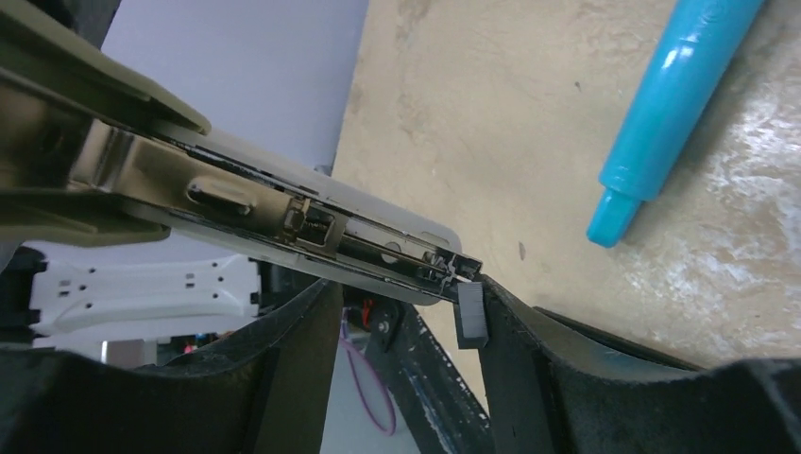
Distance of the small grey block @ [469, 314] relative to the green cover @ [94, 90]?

10.3 cm

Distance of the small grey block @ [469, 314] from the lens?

12.1 cm

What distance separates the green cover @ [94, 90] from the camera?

7.8 cm

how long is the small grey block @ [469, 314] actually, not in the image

1.9 cm

